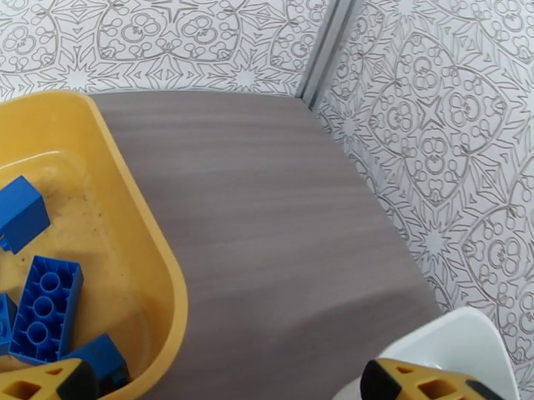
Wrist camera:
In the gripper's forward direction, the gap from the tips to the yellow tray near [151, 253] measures 6.5 cm.
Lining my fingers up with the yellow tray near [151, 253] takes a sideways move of 4.1 cm to the left.
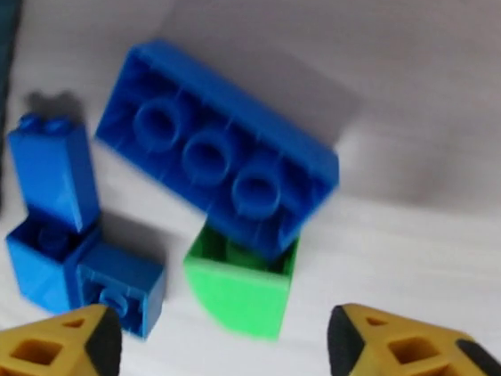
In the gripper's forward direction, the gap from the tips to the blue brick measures 3.1 cm.
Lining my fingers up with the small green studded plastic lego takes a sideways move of 0.1 cm to the right.
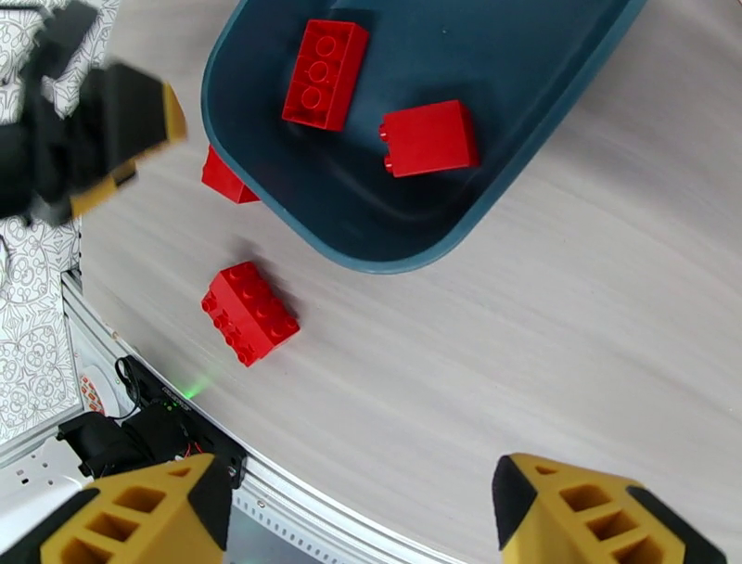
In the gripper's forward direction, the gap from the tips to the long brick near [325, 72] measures 17.2 cm.
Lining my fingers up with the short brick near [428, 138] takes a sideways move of 2.5 cm to the right.
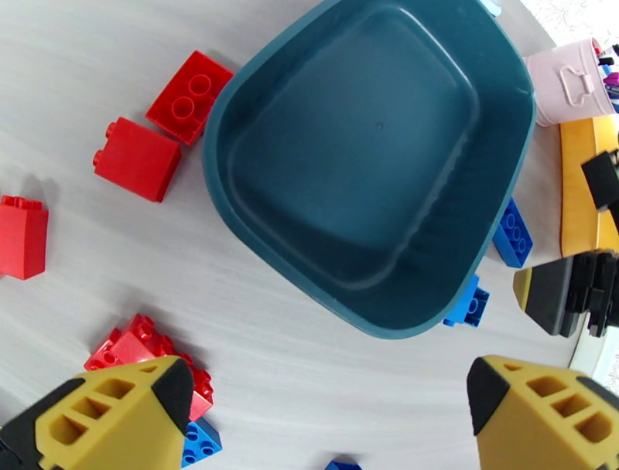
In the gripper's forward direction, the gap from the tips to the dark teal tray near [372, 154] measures 16.3 cm.
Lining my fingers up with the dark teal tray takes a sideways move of 3.6 cm to the right.
